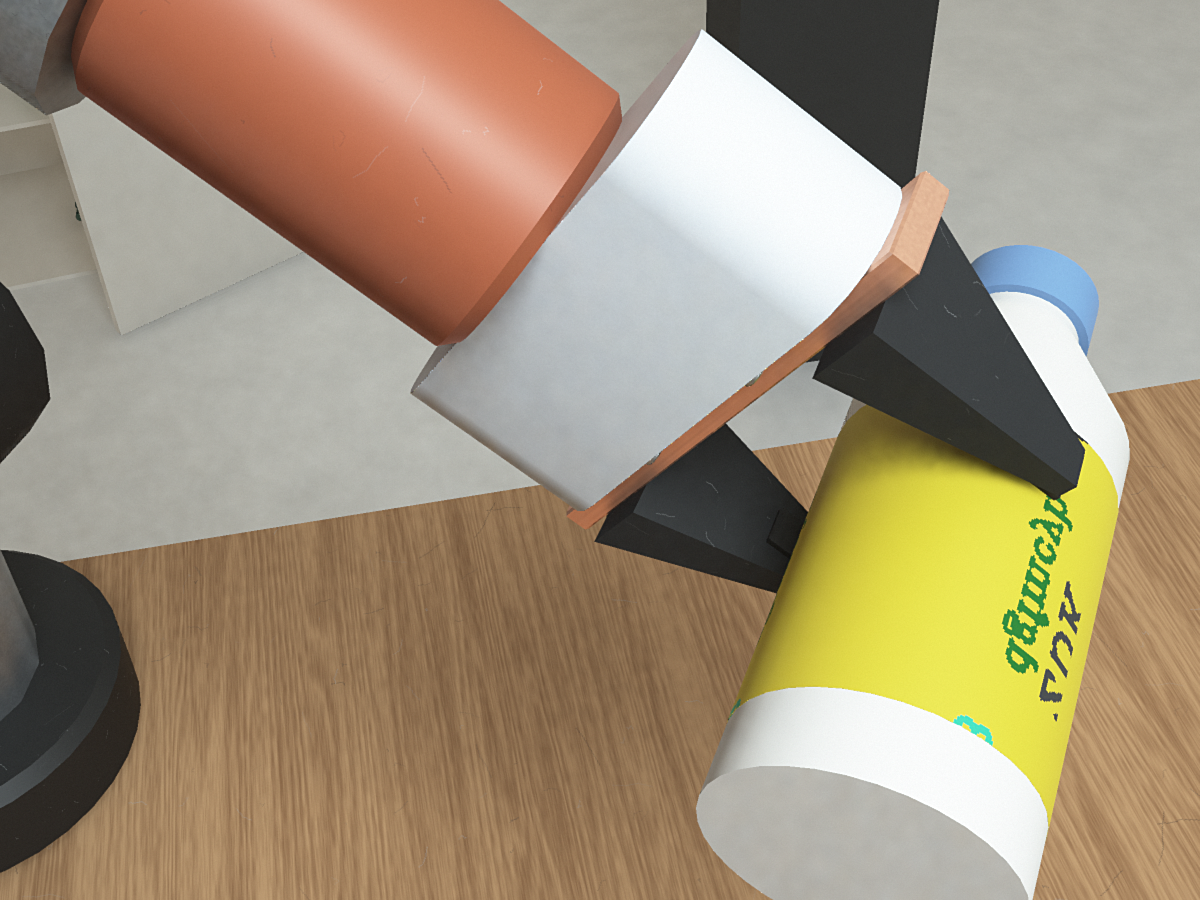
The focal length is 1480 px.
pixel (804, 782) or pixel (328, 462) in front: pixel (804, 782)
direct distance pixel (1068, 655)–the bottle @ (927, 644): 3.0 centimetres
camera range to pixel (1068, 655): 25.1 centimetres
